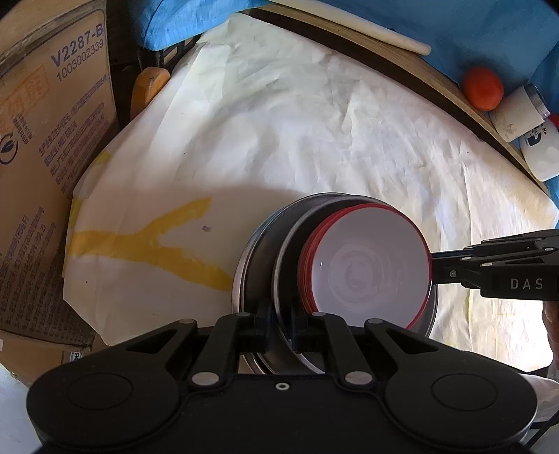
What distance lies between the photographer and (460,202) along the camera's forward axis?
29.7 centimetres

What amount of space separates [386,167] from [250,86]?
0.591 feet

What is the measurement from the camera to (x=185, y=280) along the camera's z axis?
7.13 inches

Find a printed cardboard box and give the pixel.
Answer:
[42,139]

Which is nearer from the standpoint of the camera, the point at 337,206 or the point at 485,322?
the point at 337,206

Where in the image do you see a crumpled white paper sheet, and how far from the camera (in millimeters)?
(314, 122), 260 millimeters

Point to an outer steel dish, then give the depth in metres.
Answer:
(254, 251), 0.165 metres

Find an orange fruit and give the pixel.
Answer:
(483, 88)

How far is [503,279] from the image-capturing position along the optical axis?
108 mm

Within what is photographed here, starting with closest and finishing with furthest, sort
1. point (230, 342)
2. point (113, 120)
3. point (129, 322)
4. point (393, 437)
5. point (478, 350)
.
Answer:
point (393, 437) → point (230, 342) → point (129, 322) → point (113, 120) → point (478, 350)

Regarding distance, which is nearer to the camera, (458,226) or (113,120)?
(113,120)

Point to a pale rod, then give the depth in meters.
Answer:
[367,29], 0.237 meters

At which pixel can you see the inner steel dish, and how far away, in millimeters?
(289, 258), 151 millimeters

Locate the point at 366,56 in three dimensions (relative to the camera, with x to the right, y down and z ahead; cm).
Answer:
(11.8, -26.0, 28.6)

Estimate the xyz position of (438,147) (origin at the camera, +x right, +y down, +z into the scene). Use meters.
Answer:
(0.232, -0.138, 0.318)

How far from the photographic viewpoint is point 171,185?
0.189 meters

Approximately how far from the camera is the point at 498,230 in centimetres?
31.6

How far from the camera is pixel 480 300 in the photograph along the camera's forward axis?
26.7 cm

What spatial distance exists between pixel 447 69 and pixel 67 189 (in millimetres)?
487

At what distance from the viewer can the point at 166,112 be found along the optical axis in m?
0.187

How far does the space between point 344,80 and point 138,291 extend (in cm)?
34.2

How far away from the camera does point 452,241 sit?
27.5cm

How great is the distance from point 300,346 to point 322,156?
19.9 cm
